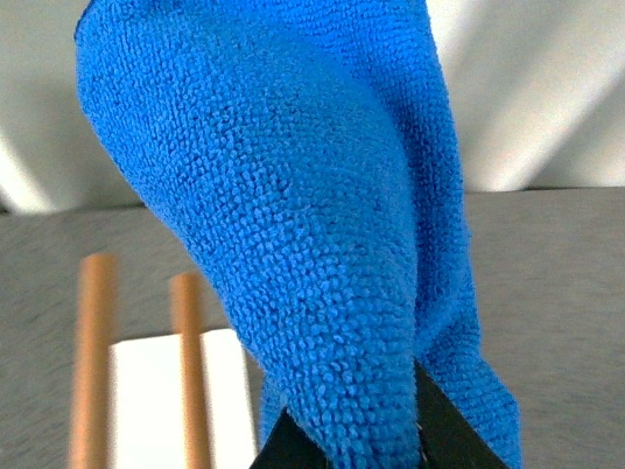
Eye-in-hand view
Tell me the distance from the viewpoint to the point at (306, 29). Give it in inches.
5 in

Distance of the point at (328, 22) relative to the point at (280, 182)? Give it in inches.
3 in

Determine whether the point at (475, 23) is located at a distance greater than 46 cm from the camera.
no

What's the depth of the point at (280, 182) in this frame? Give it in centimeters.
8 cm

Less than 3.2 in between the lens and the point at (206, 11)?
no

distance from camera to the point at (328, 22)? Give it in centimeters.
13 cm

